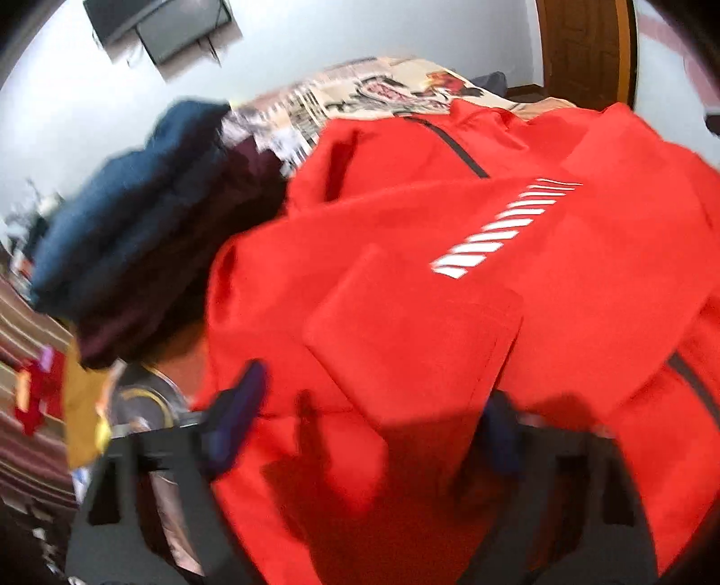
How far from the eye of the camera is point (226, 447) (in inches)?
2.49

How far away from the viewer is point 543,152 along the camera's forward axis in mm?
204

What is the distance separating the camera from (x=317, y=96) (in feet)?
1.548

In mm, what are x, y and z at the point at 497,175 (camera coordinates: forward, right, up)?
(203, 117, 98)

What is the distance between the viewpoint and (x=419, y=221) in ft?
0.599

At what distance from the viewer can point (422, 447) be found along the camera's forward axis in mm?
85

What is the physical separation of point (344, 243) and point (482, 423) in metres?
0.140

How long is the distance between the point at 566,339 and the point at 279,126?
562mm

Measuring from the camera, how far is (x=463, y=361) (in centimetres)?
9.5

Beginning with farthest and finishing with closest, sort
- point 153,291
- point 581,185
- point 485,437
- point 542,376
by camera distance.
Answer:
point 153,291 → point 581,185 → point 542,376 → point 485,437

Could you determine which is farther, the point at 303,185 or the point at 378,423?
the point at 303,185

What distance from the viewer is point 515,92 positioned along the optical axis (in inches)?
53.45

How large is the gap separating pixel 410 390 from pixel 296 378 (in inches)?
3.13

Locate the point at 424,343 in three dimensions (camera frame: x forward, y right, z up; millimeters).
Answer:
(102, 24, -20)

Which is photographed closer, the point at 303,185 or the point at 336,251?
the point at 336,251

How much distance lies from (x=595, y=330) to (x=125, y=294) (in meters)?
0.328

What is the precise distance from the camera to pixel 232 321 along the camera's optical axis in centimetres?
17.5

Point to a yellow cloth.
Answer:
[83, 405]

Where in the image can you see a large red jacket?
(450,278)
